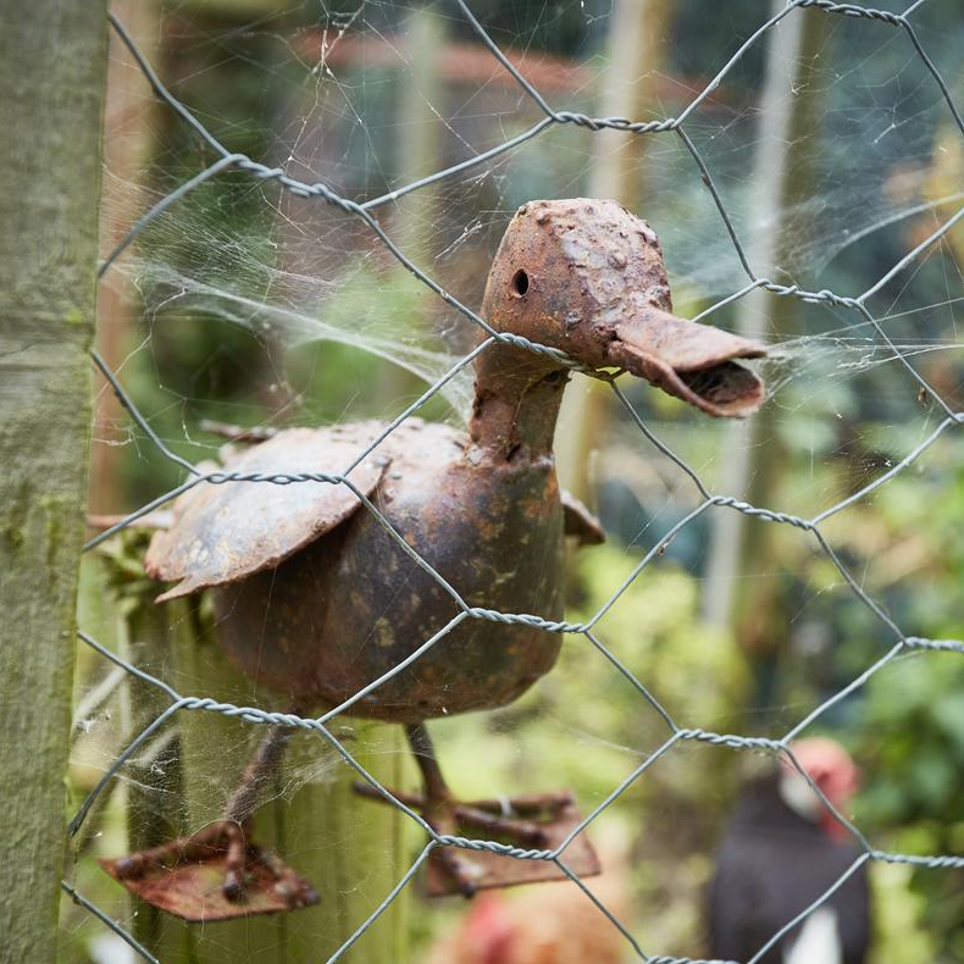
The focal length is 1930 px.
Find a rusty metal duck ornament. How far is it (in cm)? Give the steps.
Pixel: (454, 517)
Opposite edges: (179, 912), (648, 230)
Size in the image = sqrt((648 - 179)**2 + (912 - 230)**2) = 828 px
Physical size ~ 19.5 cm
Distance from the camera = focal length * physical size / size in the image = 1930 * 19.5 / 828 = 45.5 cm
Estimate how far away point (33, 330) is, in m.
0.36
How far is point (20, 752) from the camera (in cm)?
37.2
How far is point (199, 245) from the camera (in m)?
0.49
